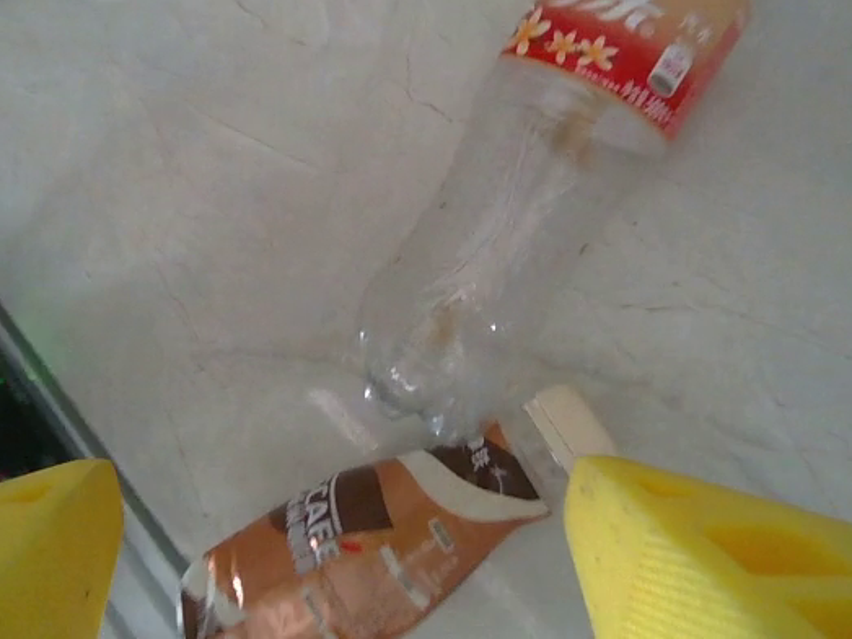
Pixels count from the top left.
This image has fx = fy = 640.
Along the gripper's axis, how far is the brown coffee bottle ahead of the jaws? Reply in plain English. Around 7.5cm forward.
Across and up/down, how far is the brown coffee bottle from where the TCP is pointing? Reply in plain English. You'd go 1.1cm to the right and 10.7cm down.
